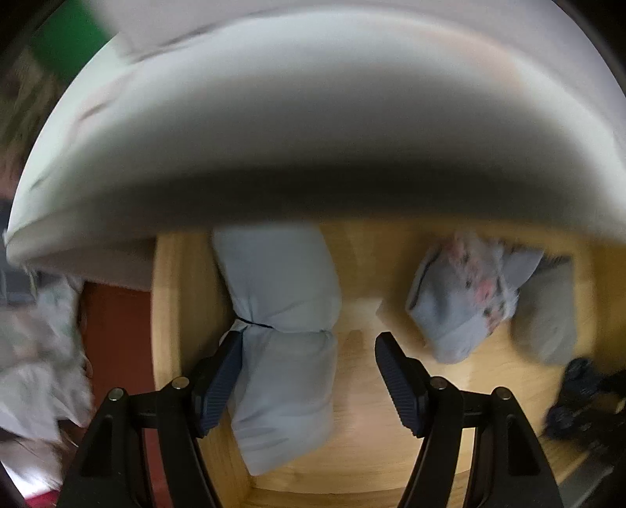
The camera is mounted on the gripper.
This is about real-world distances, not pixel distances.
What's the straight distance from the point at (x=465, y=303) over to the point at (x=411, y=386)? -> 66 mm
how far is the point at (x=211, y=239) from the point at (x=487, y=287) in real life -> 147 mm
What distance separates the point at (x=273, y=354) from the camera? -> 102 mm
